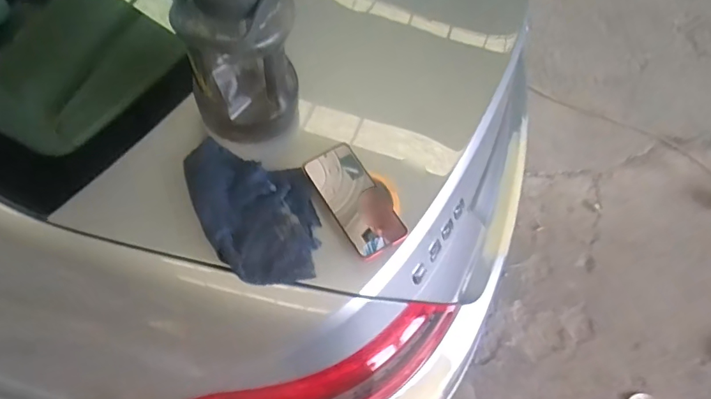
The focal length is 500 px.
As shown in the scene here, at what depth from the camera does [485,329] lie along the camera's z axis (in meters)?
1.560

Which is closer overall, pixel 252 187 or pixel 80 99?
pixel 252 187

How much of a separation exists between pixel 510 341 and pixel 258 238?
3.896 ft

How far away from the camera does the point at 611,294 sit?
1.628 m

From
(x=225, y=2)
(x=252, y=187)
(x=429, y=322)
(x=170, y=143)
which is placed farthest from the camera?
(x=429, y=322)

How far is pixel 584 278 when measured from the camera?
1.650 m

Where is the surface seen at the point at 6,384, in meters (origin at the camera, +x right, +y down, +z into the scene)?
(-0.675, 0.359, 0.975)

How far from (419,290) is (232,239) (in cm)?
27.7

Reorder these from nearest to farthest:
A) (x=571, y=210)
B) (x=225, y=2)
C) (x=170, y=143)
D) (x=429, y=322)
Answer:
(x=225, y=2) < (x=170, y=143) < (x=429, y=322) < (x=571, y=210)

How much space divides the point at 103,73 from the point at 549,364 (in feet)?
4.734

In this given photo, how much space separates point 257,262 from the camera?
0.632 m

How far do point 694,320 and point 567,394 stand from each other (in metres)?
0.450

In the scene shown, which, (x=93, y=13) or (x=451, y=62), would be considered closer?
(x=93, y=13)

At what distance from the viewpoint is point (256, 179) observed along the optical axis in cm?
67.8

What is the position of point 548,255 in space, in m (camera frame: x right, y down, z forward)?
(0.645, 0.189, 1.685)

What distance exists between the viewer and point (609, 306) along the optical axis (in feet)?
5.266

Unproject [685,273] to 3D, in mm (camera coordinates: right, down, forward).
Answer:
(1081, 243, 1650)

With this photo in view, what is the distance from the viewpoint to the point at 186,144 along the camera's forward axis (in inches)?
29.34

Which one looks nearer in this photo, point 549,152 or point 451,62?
point 451,62

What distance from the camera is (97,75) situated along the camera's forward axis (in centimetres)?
78.5

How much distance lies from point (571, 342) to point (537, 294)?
0.611ft

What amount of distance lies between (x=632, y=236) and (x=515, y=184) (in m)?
0.802

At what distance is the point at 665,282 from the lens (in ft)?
5.366
